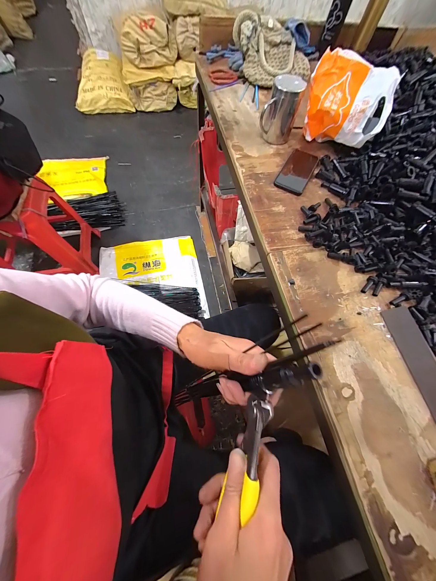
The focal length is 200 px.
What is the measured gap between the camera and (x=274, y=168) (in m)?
0.525

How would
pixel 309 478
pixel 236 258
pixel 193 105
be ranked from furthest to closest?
pixel 193 105, pixel 236 258, pixel 309 478

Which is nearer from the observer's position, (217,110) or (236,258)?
(217,110)

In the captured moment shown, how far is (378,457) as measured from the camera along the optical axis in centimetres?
29.4

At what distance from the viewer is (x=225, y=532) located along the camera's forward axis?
0.155 metres

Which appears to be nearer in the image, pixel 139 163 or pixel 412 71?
pixel 412 71

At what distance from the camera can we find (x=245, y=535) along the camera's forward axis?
15.2cm

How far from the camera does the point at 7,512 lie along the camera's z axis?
0.460ft

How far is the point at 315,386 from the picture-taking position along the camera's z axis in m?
0.330

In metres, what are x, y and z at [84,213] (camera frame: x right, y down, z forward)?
(-0.811, -0.467, 1.236)

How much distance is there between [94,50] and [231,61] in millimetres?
1766

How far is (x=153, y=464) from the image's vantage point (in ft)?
1.076

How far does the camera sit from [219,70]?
27.81 inches

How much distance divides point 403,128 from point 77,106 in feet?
7.079

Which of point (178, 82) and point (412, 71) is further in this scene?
point (178, 82)

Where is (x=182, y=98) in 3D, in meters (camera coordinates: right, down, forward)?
(-0.303, -1.625, 1.715)

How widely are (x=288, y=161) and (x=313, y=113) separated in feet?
0.395

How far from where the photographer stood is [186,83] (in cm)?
160.3

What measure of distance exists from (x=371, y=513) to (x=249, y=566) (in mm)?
240

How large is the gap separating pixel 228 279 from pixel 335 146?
640mm

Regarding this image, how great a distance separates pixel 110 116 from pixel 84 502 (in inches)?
91.82

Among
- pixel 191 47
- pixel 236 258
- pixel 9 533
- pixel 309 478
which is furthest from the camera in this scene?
pixel 191 47

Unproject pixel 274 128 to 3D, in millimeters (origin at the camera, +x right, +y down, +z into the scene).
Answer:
(161, -458, 571)
